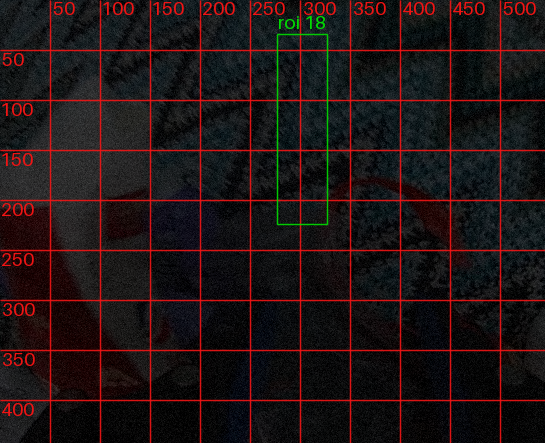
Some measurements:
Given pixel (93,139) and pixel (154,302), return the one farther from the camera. Probably pixel (154,302).
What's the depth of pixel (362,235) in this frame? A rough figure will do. 149 mm from the camera.
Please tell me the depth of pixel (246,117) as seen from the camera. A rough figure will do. Approximately 160 mm.
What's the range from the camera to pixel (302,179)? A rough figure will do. 154 mm, roughly.
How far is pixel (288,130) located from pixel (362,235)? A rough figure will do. I get 49 mm.
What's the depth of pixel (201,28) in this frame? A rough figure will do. About 166 mm.
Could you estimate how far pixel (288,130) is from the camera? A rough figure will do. That's 156 mm.
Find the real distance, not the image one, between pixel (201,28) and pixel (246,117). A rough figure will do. Around 49 mm, point to point.
